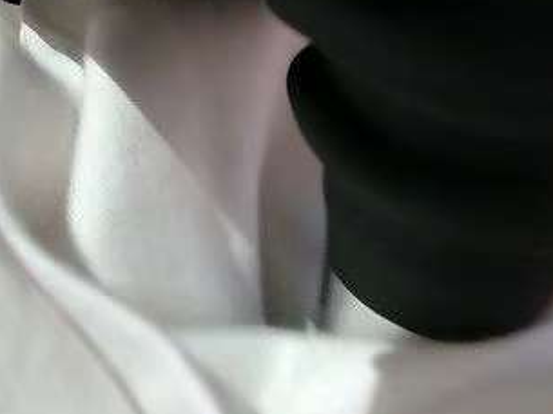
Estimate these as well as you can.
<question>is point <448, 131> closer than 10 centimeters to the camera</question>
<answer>yes</answer>
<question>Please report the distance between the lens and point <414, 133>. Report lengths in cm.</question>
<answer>The camera is 6.6 centimeters from point <414, 133>.</answer>
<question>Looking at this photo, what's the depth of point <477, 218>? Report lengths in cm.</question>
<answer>That's 6.8 centimeters.</answer>
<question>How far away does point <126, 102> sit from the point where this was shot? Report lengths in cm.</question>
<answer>7.5 centimeters from the camera.</answer>
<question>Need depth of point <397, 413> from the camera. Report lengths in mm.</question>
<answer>I'd say 77 millimeters.</answer>
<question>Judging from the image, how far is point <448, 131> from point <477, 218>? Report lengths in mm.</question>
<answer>My estimate is 11 millimeters.</answer>
